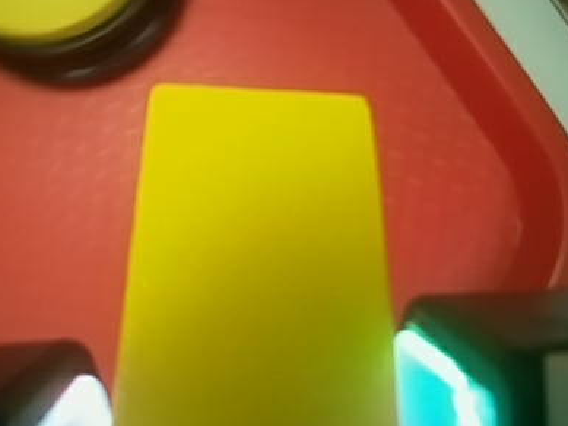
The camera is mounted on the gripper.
Prompt: Give me the depth of the surface at [558, 263].
Response: 0.177m

Prompt: Estimate the distance from the camera to the surface at [113, 314].
Response: 0.178m

Prompt: Does the surface at [209, 13] sit beyond the 0.3m mark from the camera? Answer yes or no.
Response: no

Prompt: What distance separates the surface at [409, 183] from the camera?
Response: 0.189m

Prompt: What's the range from the camera to the surface at [18, 261]?
Response: 0.174m

